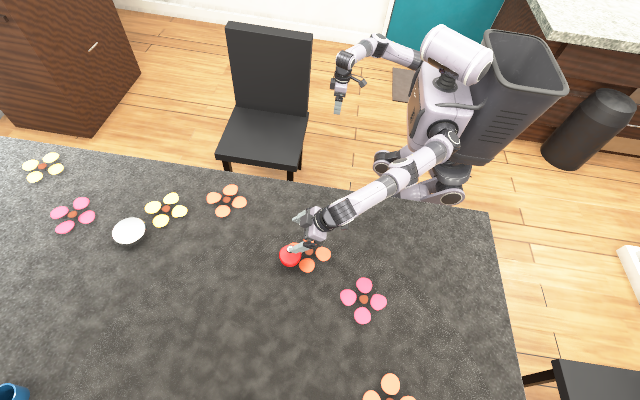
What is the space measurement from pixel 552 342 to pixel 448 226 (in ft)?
3.742

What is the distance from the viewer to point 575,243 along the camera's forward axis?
2.187 m

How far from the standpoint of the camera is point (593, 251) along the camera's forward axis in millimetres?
2163

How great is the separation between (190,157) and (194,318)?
156.7cm

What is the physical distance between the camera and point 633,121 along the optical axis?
2399 millimetres

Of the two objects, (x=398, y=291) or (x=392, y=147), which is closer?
(x=398, y=291)

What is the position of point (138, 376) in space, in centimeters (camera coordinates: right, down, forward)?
(-49.8, 48.4, 90.8)

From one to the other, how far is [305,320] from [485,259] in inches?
27.31

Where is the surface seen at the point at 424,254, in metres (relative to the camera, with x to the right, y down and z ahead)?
(0.380, 0.198, 1.203)

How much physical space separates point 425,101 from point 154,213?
1.090m

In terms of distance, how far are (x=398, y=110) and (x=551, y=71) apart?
1.652 metres

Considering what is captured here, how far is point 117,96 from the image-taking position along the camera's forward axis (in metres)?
2.549

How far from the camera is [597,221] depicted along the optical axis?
2310mm

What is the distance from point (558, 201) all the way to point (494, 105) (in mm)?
1670

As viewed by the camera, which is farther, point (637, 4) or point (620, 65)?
point (637, 4)

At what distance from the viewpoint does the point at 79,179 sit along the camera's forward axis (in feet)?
4.140

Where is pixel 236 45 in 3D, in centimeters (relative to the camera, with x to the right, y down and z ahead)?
(-41.4, -76.7, 164.4)

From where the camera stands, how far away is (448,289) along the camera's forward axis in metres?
1.133

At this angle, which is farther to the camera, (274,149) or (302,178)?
(302,178)

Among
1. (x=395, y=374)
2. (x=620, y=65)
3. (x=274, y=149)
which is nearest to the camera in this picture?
(x=395, y=374)

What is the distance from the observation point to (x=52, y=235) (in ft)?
3.683

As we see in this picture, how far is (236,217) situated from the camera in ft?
4.018

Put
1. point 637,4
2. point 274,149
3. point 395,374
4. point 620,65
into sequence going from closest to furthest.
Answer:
point 395,374, point 274,149, point 620,65, point 637,4
